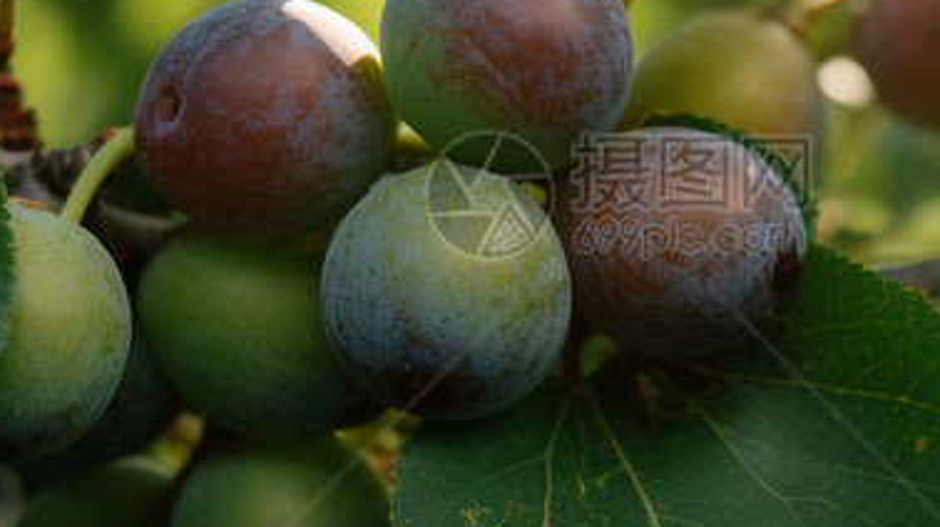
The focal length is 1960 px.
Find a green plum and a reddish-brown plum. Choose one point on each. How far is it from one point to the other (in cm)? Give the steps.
Green plum: pixel (46, 349), depth ≈ 22.0 cm
Reddish-brown plum: pixel (264, 115), depth ≈ 23.4 cm
Offset in the image plane ≈ 3.5 cm
Depth offset = 23.4 − 22.0 = 1.4 cm
Distance = √(offset in the image plane² + depth offset²) = √(3.5² + 1.4²) = 3.8 cm
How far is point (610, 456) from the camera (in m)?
0.250
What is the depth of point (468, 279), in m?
0.223
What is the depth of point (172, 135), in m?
0.237
